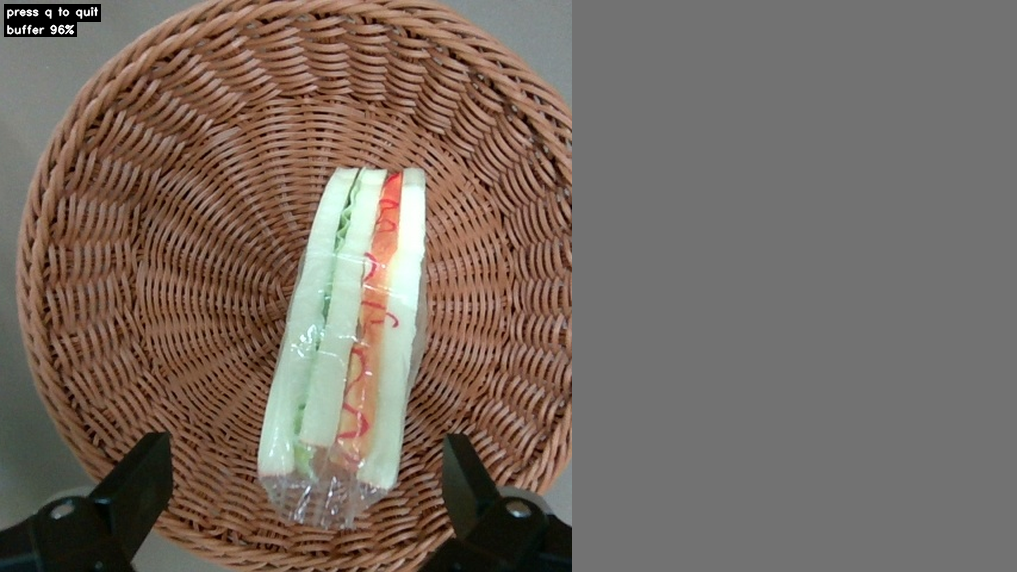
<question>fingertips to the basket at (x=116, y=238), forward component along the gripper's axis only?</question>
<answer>10.6 cm</answer>
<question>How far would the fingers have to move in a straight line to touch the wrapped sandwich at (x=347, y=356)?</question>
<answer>3.2 cm</answer>
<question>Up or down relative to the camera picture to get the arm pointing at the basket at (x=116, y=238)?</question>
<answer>up</answer>
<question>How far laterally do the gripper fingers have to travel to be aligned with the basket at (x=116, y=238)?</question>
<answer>11.5 cm to the left</answer>
